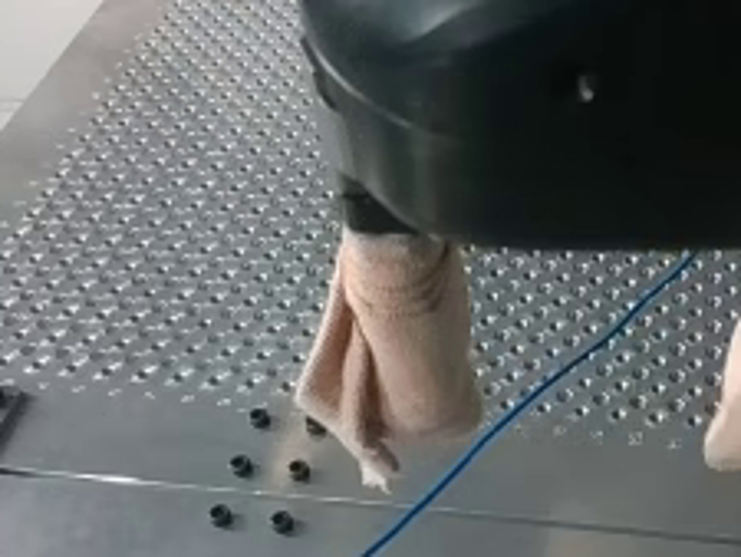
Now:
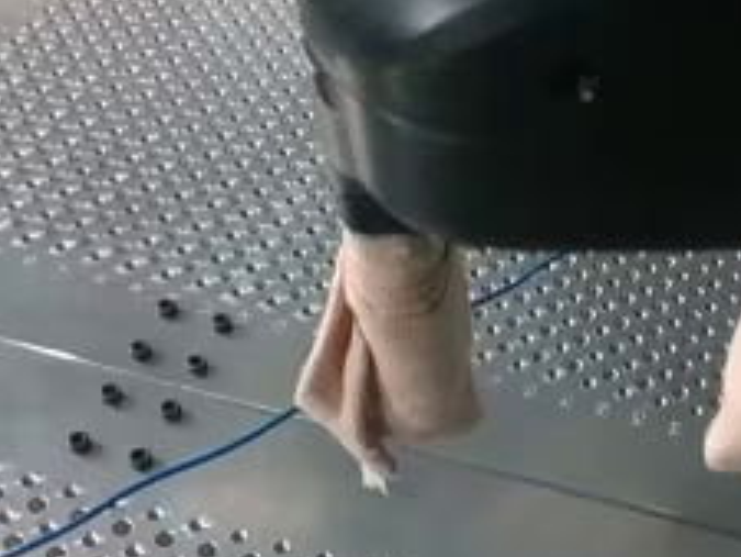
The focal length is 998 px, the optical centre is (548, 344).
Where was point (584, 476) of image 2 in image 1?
[710, 520]
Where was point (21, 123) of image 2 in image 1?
[80, 255]
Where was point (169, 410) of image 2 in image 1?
[280, 522]
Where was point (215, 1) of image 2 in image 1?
[245, 99]
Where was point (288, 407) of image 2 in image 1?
[396, 498]
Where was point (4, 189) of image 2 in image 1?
[76, 325]
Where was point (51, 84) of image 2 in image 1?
[101, 210]
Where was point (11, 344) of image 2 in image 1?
[112, 481]
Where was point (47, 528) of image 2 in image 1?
out of view
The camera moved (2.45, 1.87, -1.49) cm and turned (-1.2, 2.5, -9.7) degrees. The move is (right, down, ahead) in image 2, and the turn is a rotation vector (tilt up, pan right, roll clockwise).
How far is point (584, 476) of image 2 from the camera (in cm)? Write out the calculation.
In image 1: (710, 520)
Lens distortion: small
With the camera's turn undone = (710, 520) rotated by (1.2, -2.5, 9.7) degrees = (635, 519)
Shift in x = 635 - 584 = 51 px
Pixels from centre = 635 - 548 = 87 px
Depth = (focal length * move right - pixels from centre * move ahead) / shift = (998 * 2.45 - 87 * (-1.49)) / 51 = (2445.1 - (-129.63)) / 51 = 2574.73 / 51 = 50.5 cm
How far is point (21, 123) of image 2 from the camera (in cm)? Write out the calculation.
In image 1: (80, 255)
Lens distortion: small
With the camera's turn undone = (80, 255) rotated by (1.2, -2.5, 9.7) degrees = (49, 149)
Shift in x = 49 - 21 = 28 px
Pixels from centre = 49 - 548 = -499 px
Depth = (focal length * move right - pixels from centre * move ahead) / shift = (998 * 2.45 - (-499) * (-1.49)) / 28 = (2445.1 - 743.51) / 28 = 1701.59 / 28 = 60.8 cm
